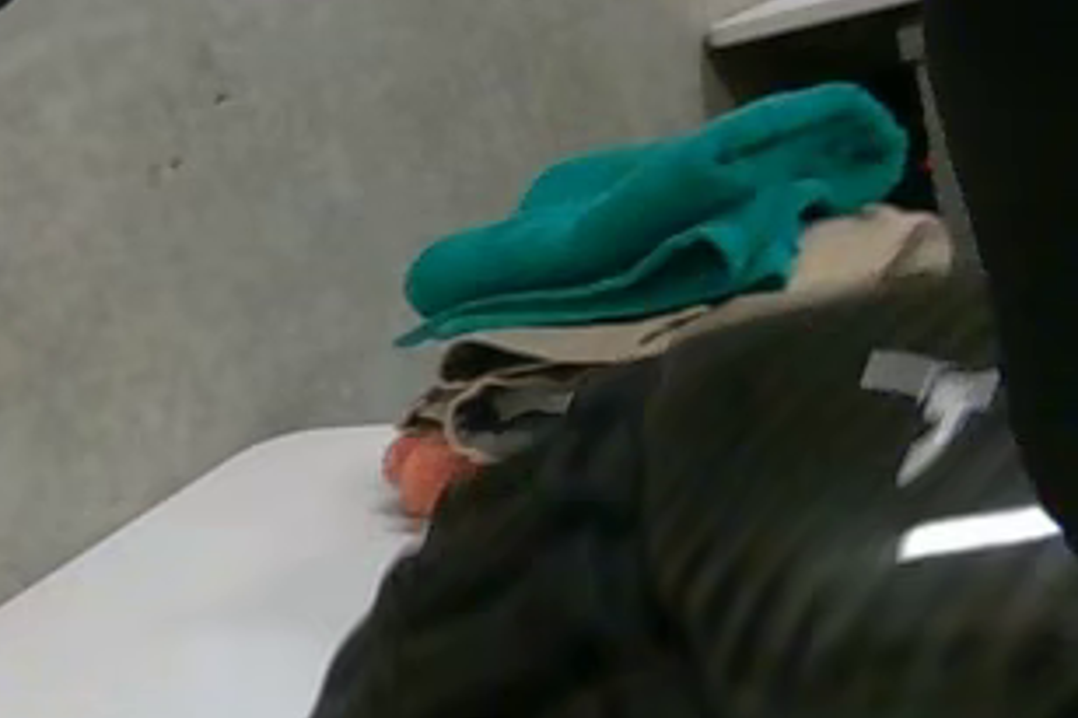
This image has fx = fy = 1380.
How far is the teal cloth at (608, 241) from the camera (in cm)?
67.4
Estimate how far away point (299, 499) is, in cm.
84.4
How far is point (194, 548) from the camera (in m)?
0.816
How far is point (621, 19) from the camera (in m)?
1.548
